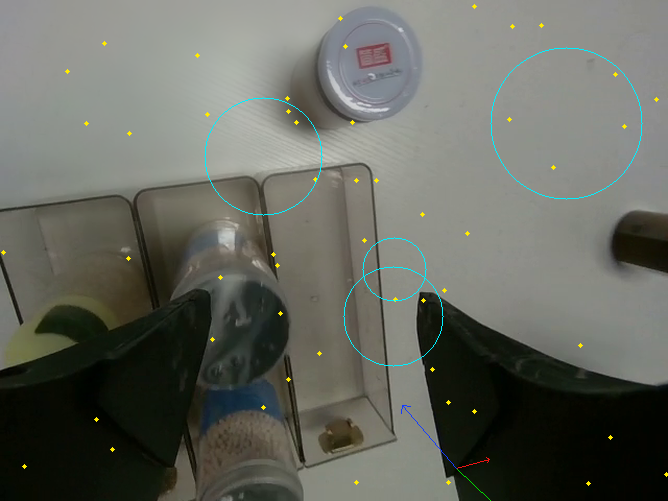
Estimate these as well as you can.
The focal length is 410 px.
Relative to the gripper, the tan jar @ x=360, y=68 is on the right.
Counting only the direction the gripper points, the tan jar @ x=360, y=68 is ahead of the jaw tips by 5.8 inches.
